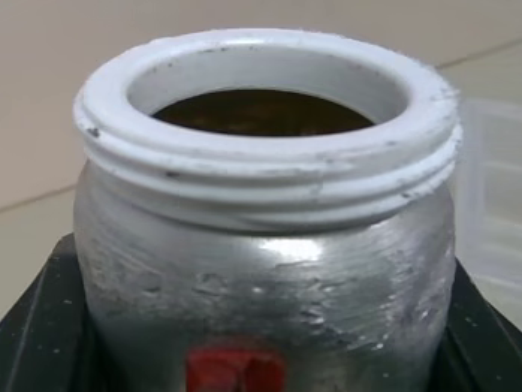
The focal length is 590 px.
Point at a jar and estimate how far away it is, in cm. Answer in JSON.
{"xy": [261, 291], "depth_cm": 5.5}
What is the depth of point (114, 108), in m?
0.060
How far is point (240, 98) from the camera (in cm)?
7.5
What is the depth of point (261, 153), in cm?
5.4
